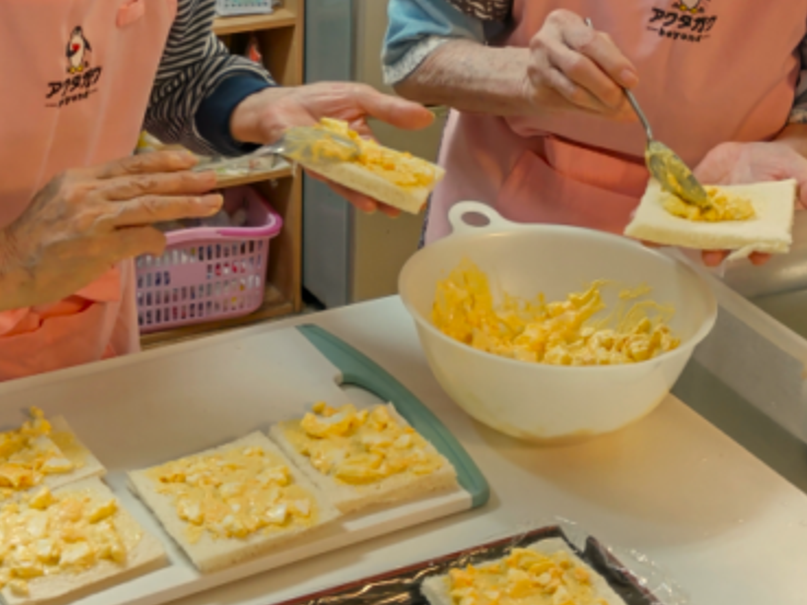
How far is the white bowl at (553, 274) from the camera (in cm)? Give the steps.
Edge pixels: (401, 300), (716, 300)
Real size ~ 31.9 cm
Apparent size = 716 - 401 = 315 px
Focal length ~ 1340 px
Distance from the camera = focal length * real size / apparent size = 1340 * 31.9 / 315 = 135.7 cm
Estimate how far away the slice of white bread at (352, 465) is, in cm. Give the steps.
Edge pixels: (271, 432), (456, 485)
Real size ~ 17.5 cm
Apparent size = sqrt((456 - 271)**2 + (485 - 432)**2) = 192 px
Distance from the camera = focal length * real size / apparent size = 1340 * 17.5 / 192 = 122.1 cm
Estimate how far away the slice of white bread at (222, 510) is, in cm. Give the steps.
Edge pixels: (130, 477), (340, 512)
Real size ~ 18.3 cm
Apparent size = sqrt((340 - 130)**2 + (512 - 477)**2) = 213 px
Distance from the camera = focal length * real size / apparent size = 1340 * 18.3 / 213 = 115.1 cm
